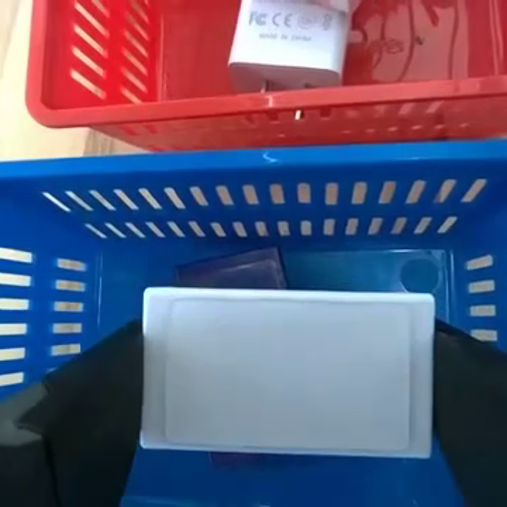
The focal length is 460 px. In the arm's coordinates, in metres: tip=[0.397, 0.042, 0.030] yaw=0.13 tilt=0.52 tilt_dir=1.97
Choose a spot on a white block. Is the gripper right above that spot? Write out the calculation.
White block: pixel (283, 369)
Spot straight below the gripper: (284, 337)
Gap right in the picture ≈ 0.001 m
Gap up in the picture ≈ -0.006 m
Picture right, in the arm's axes = (cos(yaw), sin(yaw)) = (cos(0.13), sin(0.13)) = (0.992, 0.130)
Picture up, in the arm's axes = (-sin(yaw), cos(yaw)) = (-0.130, 0.992)
Move = gap right × picture right + gap up × picture up = 0.001 × (0.992, 0.130) + (-0.006) × (-0.130, 0.992) = (0.002, -0.006) m
New position = tip + move = (0.397, 0.042) + (0.002, -0.006) = (0.399, 0.036) m
Length of the move = √(0.002² + (-0.006)²) = 0.006 m
Lined up (within 0.02 m)? 0.006 < 0.02, so yes
